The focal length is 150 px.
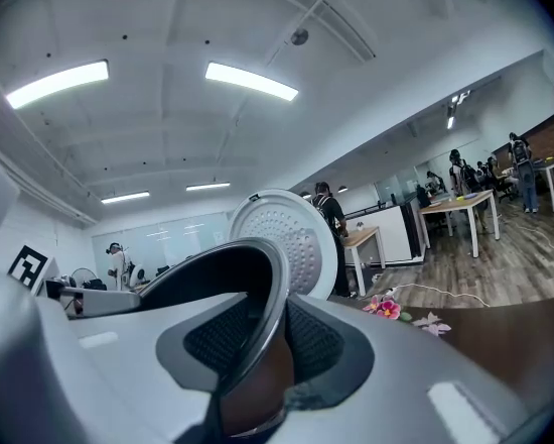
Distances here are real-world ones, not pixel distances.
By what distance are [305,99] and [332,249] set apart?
3518mm

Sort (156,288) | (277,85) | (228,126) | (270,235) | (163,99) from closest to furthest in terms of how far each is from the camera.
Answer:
(156,288)
(270,235)
(277,85)
(163,99)
(228,126)

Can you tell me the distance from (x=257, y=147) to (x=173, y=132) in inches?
87.45

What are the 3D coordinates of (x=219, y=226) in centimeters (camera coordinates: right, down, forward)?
(-193.8, 15.6, 488.1)

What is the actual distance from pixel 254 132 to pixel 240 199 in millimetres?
2865

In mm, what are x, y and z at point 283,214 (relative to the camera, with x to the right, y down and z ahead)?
(13, -14, 287)

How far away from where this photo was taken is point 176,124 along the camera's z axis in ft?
7.894

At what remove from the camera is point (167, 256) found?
152.67 inches

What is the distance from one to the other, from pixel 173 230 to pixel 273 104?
4397 mm

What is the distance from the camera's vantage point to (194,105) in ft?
7.098

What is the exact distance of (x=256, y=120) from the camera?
3.007m

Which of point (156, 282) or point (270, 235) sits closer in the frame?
point (156, 282)

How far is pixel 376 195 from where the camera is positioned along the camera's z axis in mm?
4773

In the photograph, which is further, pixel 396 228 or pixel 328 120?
pixel 328 120

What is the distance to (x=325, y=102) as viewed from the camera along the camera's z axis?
2392 millimetres

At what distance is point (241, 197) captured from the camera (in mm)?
5820

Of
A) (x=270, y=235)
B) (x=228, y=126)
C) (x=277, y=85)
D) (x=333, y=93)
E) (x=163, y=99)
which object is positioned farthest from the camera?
(x=228, y=126)

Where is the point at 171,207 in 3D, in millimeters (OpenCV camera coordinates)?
(-3381, -465, 4261)

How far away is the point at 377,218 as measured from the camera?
2.265m

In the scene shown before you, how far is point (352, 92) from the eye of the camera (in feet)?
6.523

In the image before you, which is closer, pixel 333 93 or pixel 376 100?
pixel 376 100

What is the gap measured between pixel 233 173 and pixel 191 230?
2334 mm

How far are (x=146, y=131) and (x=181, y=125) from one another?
0.753 meters
